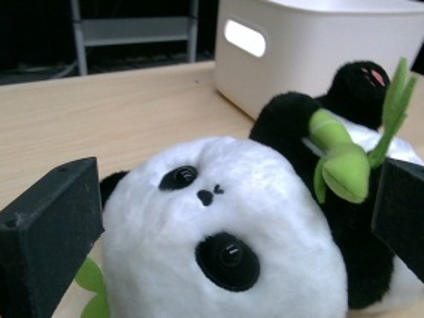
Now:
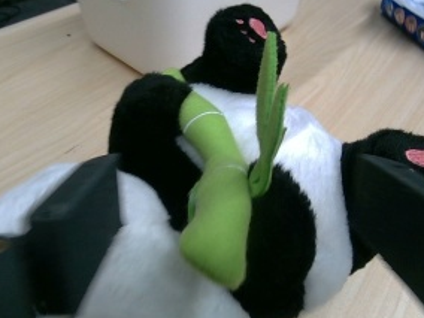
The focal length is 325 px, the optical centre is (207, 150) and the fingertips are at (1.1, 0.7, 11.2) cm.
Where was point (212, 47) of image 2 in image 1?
[340, 83]
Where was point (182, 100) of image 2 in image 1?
[314, 111]
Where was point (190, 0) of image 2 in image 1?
[314, 63]
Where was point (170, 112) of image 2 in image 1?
[305, 116]
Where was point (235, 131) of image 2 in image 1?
[352, 138]
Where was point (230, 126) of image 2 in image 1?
[349, 133]
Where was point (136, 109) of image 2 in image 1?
[281, 108]
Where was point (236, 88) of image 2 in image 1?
[352, 118]
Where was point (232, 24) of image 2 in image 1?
[358, 70]
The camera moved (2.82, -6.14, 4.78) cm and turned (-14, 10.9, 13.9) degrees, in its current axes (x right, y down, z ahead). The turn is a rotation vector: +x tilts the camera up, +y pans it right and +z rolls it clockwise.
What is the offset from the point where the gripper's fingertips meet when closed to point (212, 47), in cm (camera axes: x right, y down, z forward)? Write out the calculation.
Match in image 1: (340, 83)
Lens distortion: small
Corrected for the turn = (340, 83) rotated by (14, -10.9, -13.9) degrees = (251, -24)
Shift in y = -24 − 47 = -71 px
Pixels from centre = -24 − 150 = -174 px
Depth = (focal length × move down − pixels from centre × move ahead) / shift = (325 × (-6.14) − (-174) × 4.78) / (-71) = (-1995.5 − (-831.72)) / (-71) = -1163.78 / (-71) = 16.4 cm
Right of the camera = (x − centre x) × depth / focal length = (212 − 207) × 16.4 / 325 = 0.3 cm
Down from the camera = (y − centre y) × depth / focal length = (47 − 150) × 16.4 / 325 = -5.2 cm
From the fingertips = (right, down, depth) − fingertips = (0.3, -5.2, 16.4) − (1.1, 0.7, 11.2) = (-0.8, -5.9, 5.2) cm
Between the fingers? no
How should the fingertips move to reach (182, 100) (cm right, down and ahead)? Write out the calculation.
Match in image 1: (314, 111)
Lens distortion: small
Corrected for the turn = (314, 111) rotated by (14, -10.9, -13.9) degrees = (232, 12)
Shift in y = 12 − 100 = -88 px
Pixels from centre = 12 − 150 = -138 px
Depth = (focal length × move down − pixels from centre × move ahead) / shift = (325 × (-6.14) − (-138) × 4.78) / (-88) = (-1995.5 − (-659.64)) / (-88) = -1335.86 / (-88) = 15.2 cm
Right of the camera = (x − centre x) × depth / focal length = (182 − 207) × 15.2 / 325 = -1.2 cm
Down from the camera = (y − centre y) × depth / focal length = (100 − 150) × 15.2 / 325 = -2.3 cm
From the fingertips = (right, down, depth) − fingertips = (-1.2, -2.3, 15.2) − (1.1, 0.7, 11.2) = (-2.3, -3.0, 4.0) cm
Between the fingers? no
